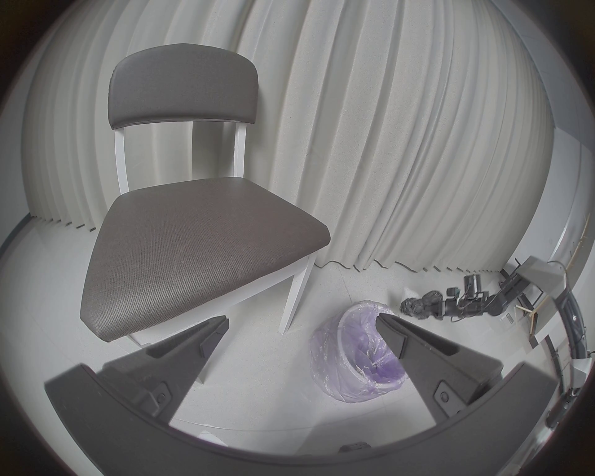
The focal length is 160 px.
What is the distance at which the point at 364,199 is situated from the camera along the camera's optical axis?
2.204 feet

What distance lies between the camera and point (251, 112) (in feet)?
1.246

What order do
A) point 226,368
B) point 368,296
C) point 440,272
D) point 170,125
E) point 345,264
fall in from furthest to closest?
point 440,272 → point 345,264 → point 368,296 → point 170,125 → point 226,368

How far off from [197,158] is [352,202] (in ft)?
2.149

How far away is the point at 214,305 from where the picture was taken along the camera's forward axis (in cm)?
17.1

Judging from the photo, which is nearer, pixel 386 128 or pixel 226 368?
pixel 226 368

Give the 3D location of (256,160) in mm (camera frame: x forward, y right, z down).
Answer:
(553, -152, -294)

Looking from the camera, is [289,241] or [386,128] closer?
[289,241]

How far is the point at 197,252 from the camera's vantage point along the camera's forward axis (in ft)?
0.544

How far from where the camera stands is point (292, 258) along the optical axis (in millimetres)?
222

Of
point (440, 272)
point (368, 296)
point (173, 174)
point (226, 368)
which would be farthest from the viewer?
point (440, 272)

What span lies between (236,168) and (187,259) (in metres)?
0.408

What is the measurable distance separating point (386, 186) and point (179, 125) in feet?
2.849

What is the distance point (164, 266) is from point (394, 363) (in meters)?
0.522

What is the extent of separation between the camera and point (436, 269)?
107.5 cm

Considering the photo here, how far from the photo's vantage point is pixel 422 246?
2.759 feet

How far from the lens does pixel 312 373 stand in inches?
13.15

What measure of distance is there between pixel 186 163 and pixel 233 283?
0.649 metres

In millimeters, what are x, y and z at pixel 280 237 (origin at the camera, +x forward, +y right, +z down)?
(228, -23, -2)

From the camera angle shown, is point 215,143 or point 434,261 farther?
point 434,261

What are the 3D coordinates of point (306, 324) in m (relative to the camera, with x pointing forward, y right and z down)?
(0.560, 0.038, 0.325)

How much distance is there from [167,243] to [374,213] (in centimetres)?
72.2

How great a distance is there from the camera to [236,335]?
464mm
